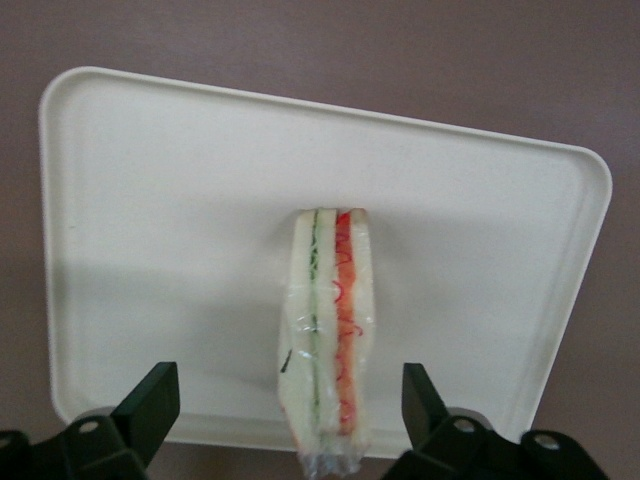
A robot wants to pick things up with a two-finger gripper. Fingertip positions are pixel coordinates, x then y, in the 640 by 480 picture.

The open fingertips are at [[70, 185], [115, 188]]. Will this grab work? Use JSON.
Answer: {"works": false, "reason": "misses"}

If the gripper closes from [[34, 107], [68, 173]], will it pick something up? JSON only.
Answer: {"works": false, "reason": "slips"}

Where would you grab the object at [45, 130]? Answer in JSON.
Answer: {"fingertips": [[15, 134], [86, 147]]}

